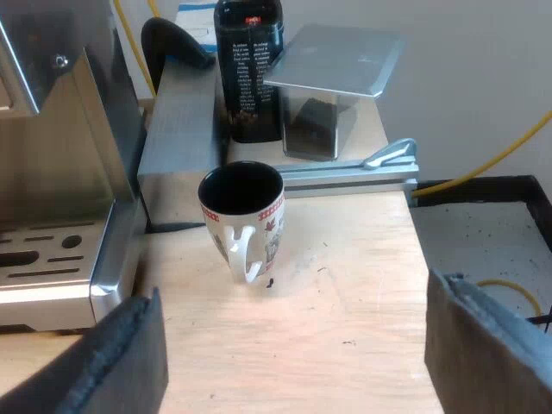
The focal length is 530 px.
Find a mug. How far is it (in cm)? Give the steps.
Location: (243, 216)
Edges: (206, 224), (283, 224)
Apparent size = 283 - 206 = 77 px
True size ≈ 7.5 cm
Depth = focal length · true size / apparent size = 530 · 7.5 / 77 = 51.6 cm
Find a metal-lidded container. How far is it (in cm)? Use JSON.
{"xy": [332, 83], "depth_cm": 59.9}
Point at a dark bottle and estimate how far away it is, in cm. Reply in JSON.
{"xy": [248, 68], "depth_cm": 64.1}
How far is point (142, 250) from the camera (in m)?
0.59
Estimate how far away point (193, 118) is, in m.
0.63
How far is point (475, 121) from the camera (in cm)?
146.7
